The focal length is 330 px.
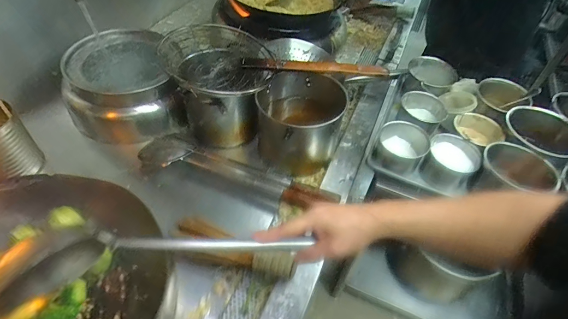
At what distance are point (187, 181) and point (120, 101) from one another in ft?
0.983

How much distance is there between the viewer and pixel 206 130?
37.31 inches

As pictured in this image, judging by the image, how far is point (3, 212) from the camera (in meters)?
0.553

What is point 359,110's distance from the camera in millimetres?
1090

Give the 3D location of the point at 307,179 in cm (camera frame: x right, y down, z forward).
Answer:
(6.7, 5.6, 92.0)

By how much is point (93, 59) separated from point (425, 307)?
57.31 inches

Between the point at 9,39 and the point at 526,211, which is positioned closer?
the point at 526,211

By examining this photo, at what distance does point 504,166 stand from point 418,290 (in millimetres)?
726

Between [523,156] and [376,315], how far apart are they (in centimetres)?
102.3

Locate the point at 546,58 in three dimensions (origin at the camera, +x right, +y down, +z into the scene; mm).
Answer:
(1486, -570, 1856)

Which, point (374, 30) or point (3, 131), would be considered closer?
point (3, 131)

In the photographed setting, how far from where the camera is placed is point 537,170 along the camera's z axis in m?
0.762

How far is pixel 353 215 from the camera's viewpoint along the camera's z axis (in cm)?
42.5

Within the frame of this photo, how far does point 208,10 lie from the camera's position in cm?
146.2

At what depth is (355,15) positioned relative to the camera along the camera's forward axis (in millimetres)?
1491

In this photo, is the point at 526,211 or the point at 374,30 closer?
the point at 526,211

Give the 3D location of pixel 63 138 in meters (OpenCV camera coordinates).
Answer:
(-0.619, -0.059, 0.921)

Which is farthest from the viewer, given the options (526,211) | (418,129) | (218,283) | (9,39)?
(9,39)

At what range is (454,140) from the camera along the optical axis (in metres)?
0.825

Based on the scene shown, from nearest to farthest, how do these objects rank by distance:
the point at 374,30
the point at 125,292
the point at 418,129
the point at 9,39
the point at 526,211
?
the point at 526,211 → the point at 125,292 → the point at 418,129 → the point at 9,39 → the point at 374,30

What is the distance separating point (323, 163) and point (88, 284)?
0.621 meters

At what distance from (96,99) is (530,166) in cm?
112.1

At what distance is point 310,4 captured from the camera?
1.286 m
